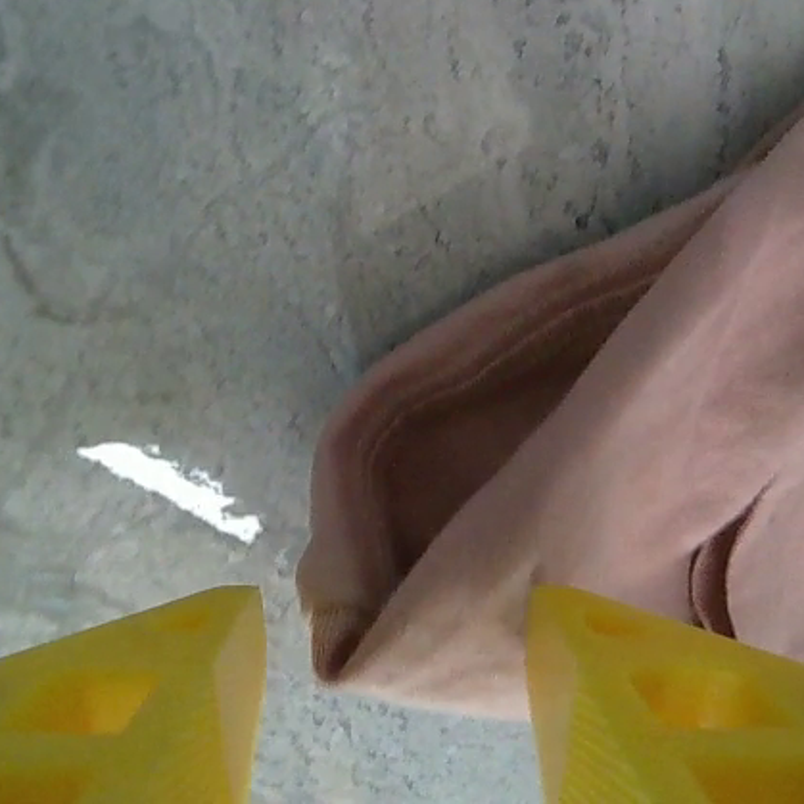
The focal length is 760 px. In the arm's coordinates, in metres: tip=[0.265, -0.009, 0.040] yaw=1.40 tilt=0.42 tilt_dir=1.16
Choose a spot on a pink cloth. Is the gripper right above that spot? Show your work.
Pink cloth: at (712, 419)
Going straight down, the gripper lands at: (394, 627)
Gap right in the picture ≈ 0.050 m
Gap up in the picture ≈ 0.015 m
Picture right, in the arm's axes = (cos(yaw), sin(yaw)) = (cos(1.40), sin(1.40)) = (0.170, 0.985)
Picture up, in the arm's axes = (-sin(yaw), cos(yaw)) = (-0.985, 0.170)
Move = gap right · picture right + gap up · picture up = 0.050 · (0.170, 0.985) + 0.015 · (-0.985, 0.170) = (-0.006, 0.052) m
New position = tip + move = (0.265, -0.009) + (-0.006, 0.052) = (0.259, 0.043) m
Length of the move = √((-0.006)² + 0.052²) = 0.052 m
Lined up (within 0.02 m)? 0.052 ≥ 0.02, so no
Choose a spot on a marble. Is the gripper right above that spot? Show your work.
Marble: at (129, 160)
Going straight down, the gripper lands at: (394, 627)
Gap right in the picture ≈ -0.018 m
Gap up in the picture ≈ 0.054 m
Picture right, in the arm's axes = (cos(yaw), sin(yaw)) = (cos(1.40), sin(1.40)) = (0.170, 0.985)
Picture up, in the arm's axes = (-sin(yaw), cos(yaw)) = (-0.985, 0.170)
Move = gap right · picture right + gap up · picture up = -0.018 · (0.170, 0.985) + 0.054 · (-0.985, 0.170) = (-0.056, -0.009) m
New position = tip + move = (0.265, -0.009) + (-0.056, -0.009) = (0.209, -0.018) m
Length of the move = √((-0.056)² + (-0.009)²) = 0.057 m
Lined up (within 0.02 m)? 0.057 ≥ 0.02, so no
